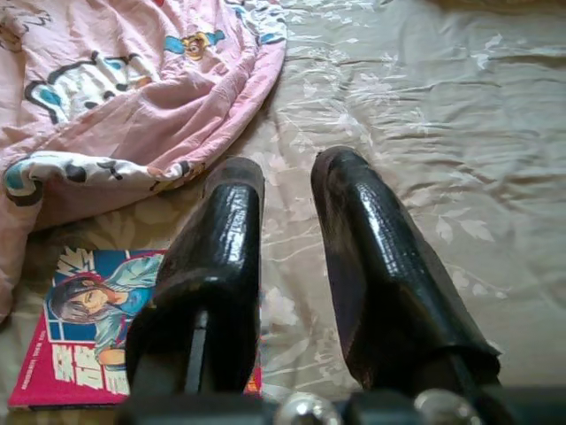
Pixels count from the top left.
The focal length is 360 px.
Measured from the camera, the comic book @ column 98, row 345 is 13 in away.
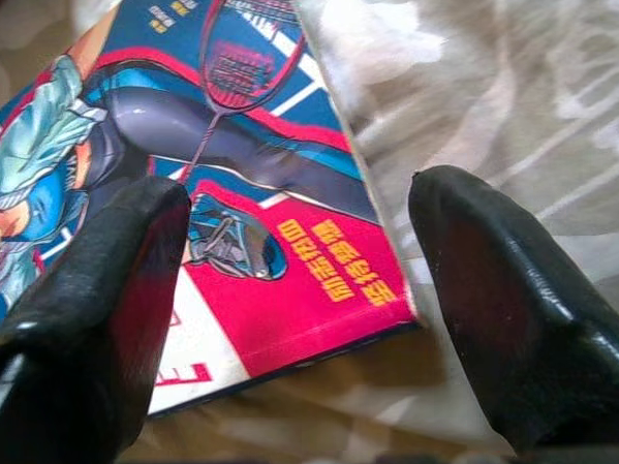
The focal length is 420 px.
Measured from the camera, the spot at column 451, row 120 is 5 in away.
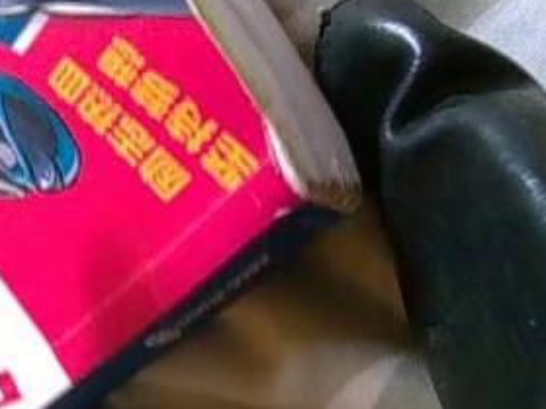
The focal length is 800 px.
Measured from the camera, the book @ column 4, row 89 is 4 in away.
